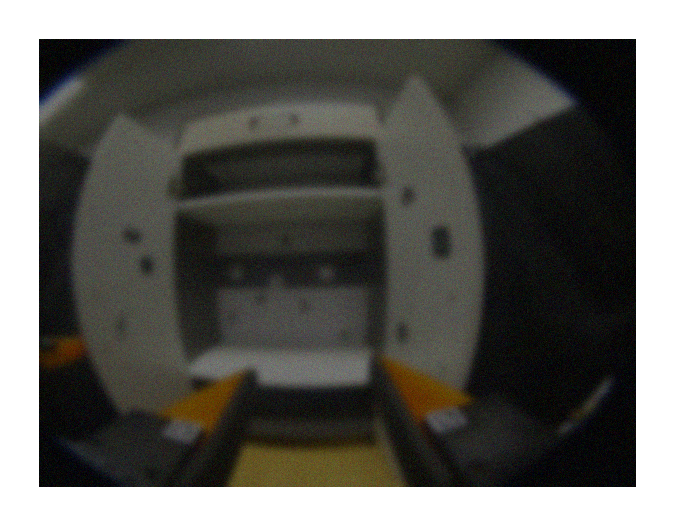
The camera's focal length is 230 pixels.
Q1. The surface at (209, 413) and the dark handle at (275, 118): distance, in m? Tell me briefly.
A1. roughly 0.429 meters

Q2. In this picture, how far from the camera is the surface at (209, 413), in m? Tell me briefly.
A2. Around 0.069 meters.

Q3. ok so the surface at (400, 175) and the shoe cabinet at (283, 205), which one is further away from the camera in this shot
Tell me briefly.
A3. The shoe cabinet at (283, 205) is the farther one.

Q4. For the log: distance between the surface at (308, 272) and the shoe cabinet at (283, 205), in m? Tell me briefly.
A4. It's about 0.202 meters.

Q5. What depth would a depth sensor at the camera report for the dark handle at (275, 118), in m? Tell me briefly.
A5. Estimated at 0.300 meters.

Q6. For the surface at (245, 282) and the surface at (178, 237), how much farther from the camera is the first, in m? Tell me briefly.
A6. My estimate is 0.171 meters.

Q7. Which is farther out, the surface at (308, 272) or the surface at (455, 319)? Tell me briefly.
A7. It would be the surface at (308, 272).

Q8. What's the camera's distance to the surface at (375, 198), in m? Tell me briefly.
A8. Around 0.361 meters.

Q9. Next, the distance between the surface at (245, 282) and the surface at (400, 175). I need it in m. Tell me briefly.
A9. About 0.419 meters, straight-line.

